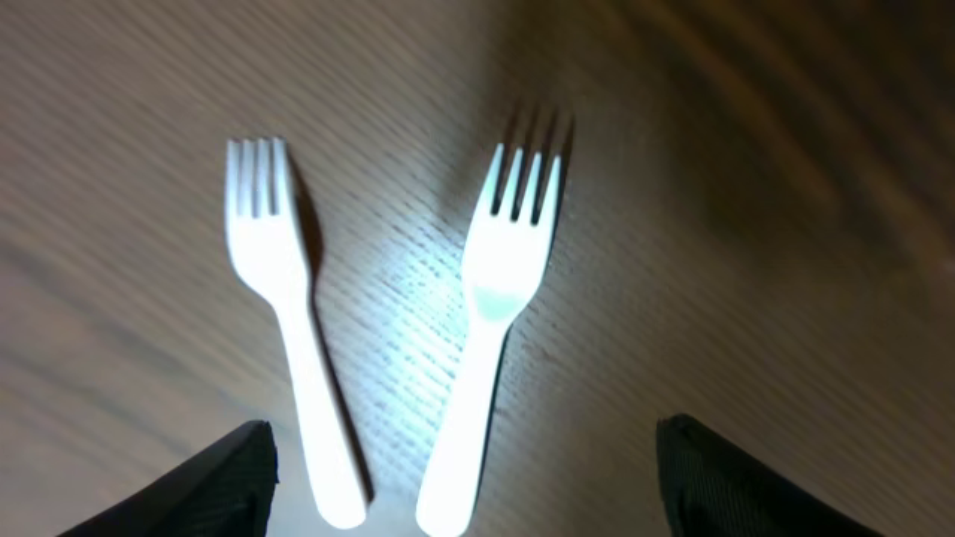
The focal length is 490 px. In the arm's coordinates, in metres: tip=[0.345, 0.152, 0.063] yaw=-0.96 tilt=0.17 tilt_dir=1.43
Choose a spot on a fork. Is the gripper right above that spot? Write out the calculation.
Fork: pixel (263, 231)
Where the gripper would land: (504, 304)
Error right in the image ≈ -0.077 m
Error up in the image ≈ 0.022 m
Image right, in the arm's axes = (cos(yaw), sin(yaw)) = (cos(-0.96), sin(-0.96)) = (0.574, -0.819)
Image up, in the arm's axes = (-sin(yaw), cos(yaw)) = (0.819, 0.574)
Move = error right × image right + error up × image up = -0.077 × (0.574, -0.819) + 0.022 × (0.819, 0.574) = (-0.026, 0.076) m
Goal = tip + move = (0.345, 0.152) + (-0.026, 0.076) = (0.319, 0.228) m
Distance to move = √((-0.026)² + 0.076²) = 0.080 m
Lined up (within 0.02 m)? 0.080 ≥ 0.02, so no
